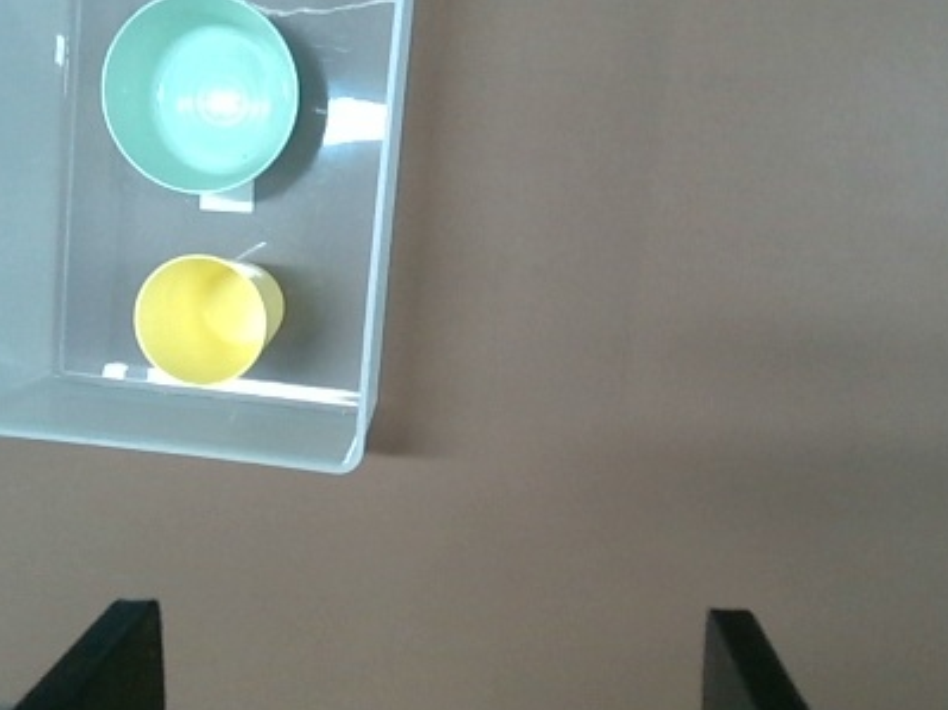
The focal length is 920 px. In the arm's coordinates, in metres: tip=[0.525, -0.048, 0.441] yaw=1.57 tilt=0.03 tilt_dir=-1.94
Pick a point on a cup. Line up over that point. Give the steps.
Cup: pixel (203, 324)
Going straight down, the gripper lands at: (501, 354)
Offset right in the picture: about -0.185 m
Offset up in the picture: about 0.028 m
Picture right, in the arm's axes = (cos(yaw), sin(yaw)) = (cos(1.57), sin(1.57)) = (0.001, 1.000)
Picture up, in the arm's axes = (-sin(yaw), cos(yaw)) = (-1.000, 0.001)
Move = offset right * picture right + offset up * picture up = -0.185 * (0.001, 1.000) + 0.028 * (-1.000, 0.001) = (-0.028, -0.185) m
New position = tip + move = (0.525, -0.048) + (-0.028, -0.185) = (0.497, -0.233) m
Distance to move = sqrt((-0.028)^2 + (-0.185)^2) = 0.187 m
Lined up before moving (within 0.02 m)? 0.187 >= 0.02, so no
